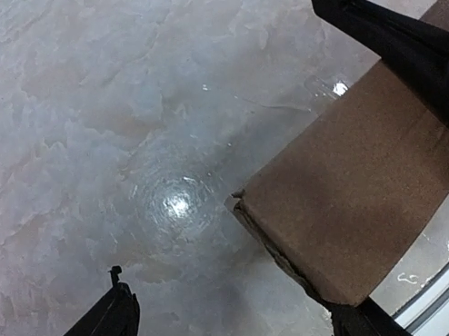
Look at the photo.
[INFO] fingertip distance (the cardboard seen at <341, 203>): 4.5 cm
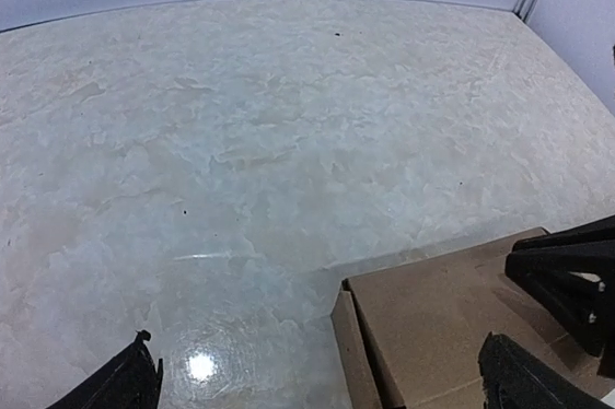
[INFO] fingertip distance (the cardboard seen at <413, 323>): 12.7 cm
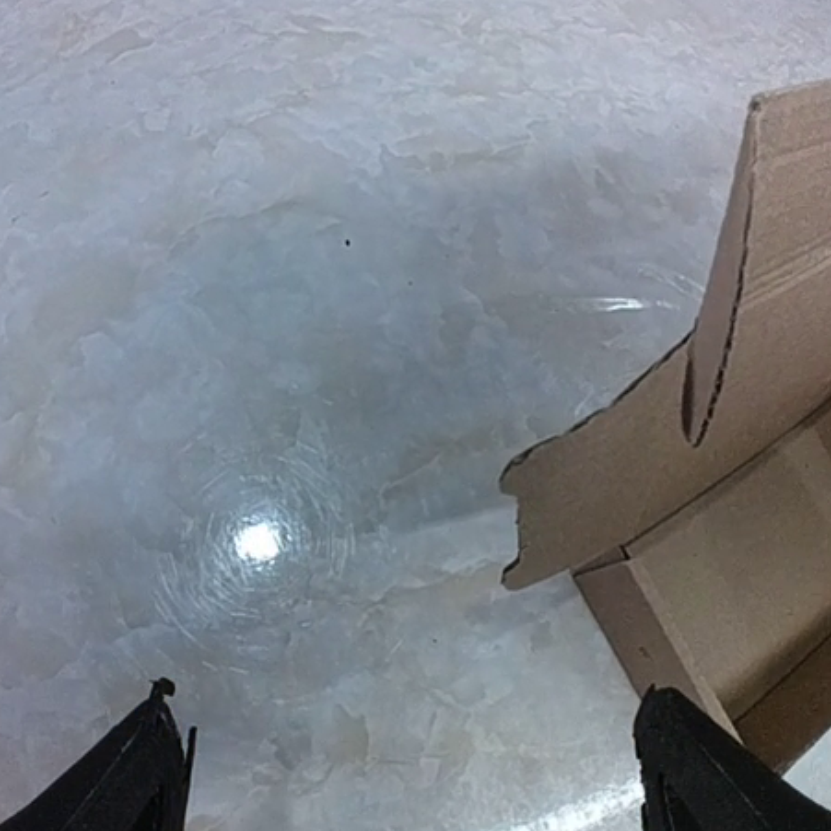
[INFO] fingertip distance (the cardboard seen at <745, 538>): 20.8 cm
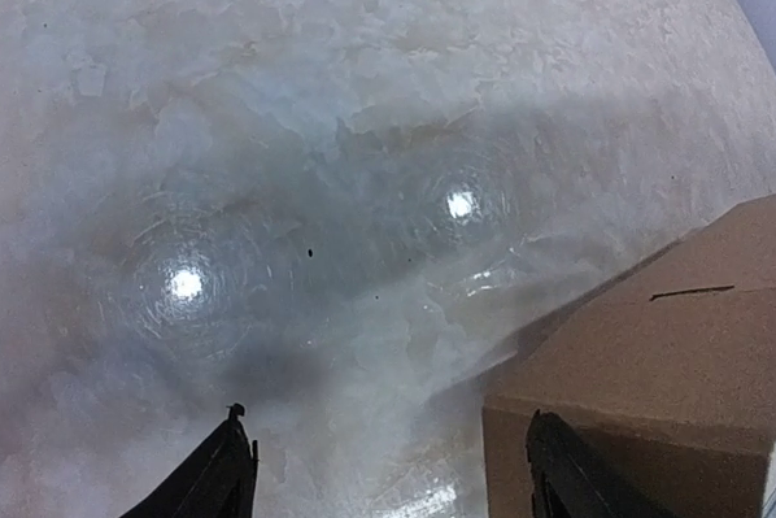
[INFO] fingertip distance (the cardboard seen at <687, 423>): 6.5 cm
